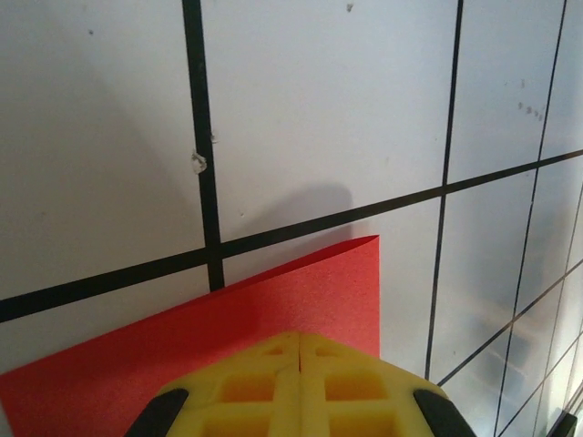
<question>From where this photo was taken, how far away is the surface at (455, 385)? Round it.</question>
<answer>19 centimetres</answer>
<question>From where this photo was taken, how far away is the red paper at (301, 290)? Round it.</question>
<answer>10 centimetres</answer>
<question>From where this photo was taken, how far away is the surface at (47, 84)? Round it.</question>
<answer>6 centimetres</answer>
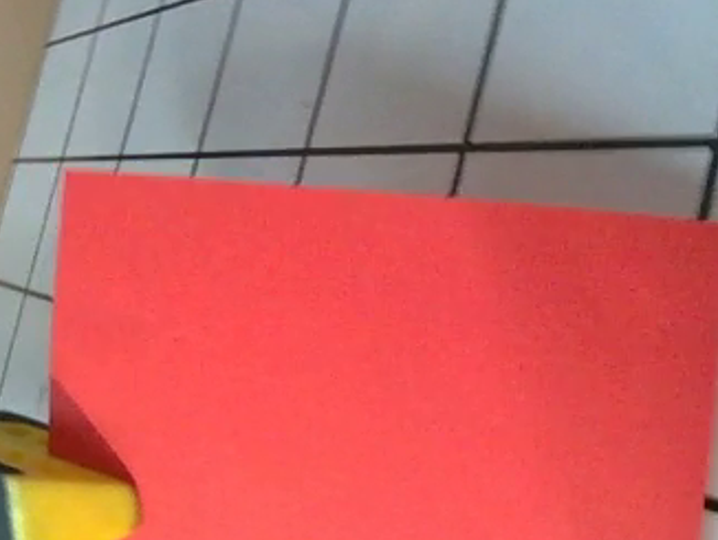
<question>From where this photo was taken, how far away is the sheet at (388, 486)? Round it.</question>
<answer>24 centimetres</answer>
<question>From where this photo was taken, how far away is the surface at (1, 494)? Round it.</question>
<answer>25 centimetres</answer>
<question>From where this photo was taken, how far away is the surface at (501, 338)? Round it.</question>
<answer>23 centimetres</answer>
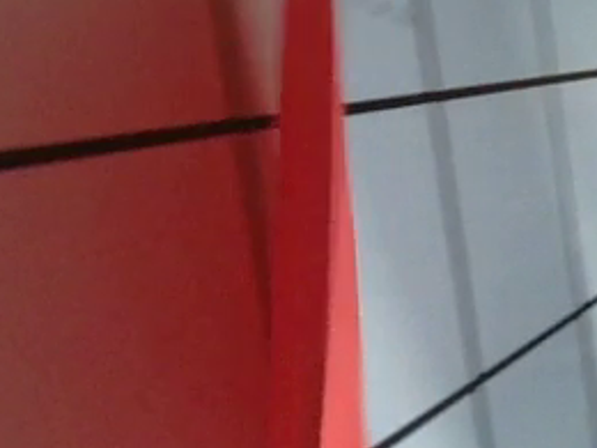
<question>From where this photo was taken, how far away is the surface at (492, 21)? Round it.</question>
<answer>35 centimetres</answer>
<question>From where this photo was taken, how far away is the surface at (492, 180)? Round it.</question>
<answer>34 centimetres</answer>
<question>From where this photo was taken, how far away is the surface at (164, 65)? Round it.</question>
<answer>21 centimetres</answer>
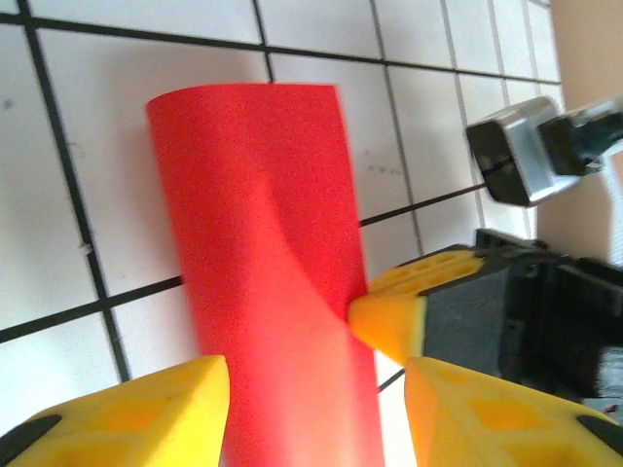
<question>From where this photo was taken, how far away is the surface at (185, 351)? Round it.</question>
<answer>16 centimetres</answer>
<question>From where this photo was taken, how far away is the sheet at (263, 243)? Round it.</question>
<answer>15 centimetres</answer>
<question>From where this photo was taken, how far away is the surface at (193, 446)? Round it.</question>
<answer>7 centimetres</answer>
